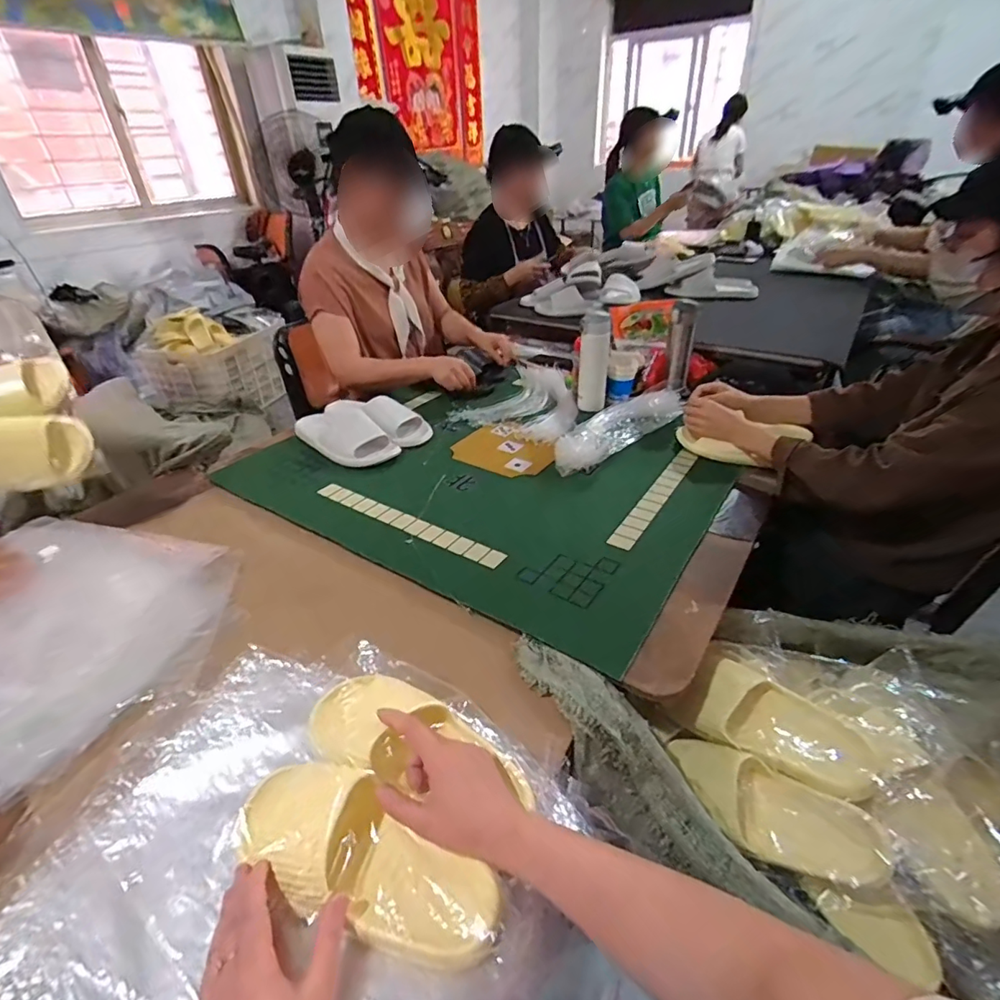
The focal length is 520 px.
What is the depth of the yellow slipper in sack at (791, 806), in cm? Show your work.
Edges: (668, 750), (893, 857)
True size across the view: about 28.1 cm
Size in the image = sqrt((893 - 668)^2 + (857 - 750)^2) = 249 px
Depth = focal length * true size / size in the image = 520 * 28.1 / 249 = 58.7 cm
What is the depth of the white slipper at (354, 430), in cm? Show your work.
Edges: (294, 427), (401, 452)
True size across the view: about 23.3 cm
Size in the image = sqrt((401 - 294)^2 + (452 - 427)^2) = 110 px
Depth = focal length * true size / size in the image = 520 * 23.3 / 110 = 110.1 cm
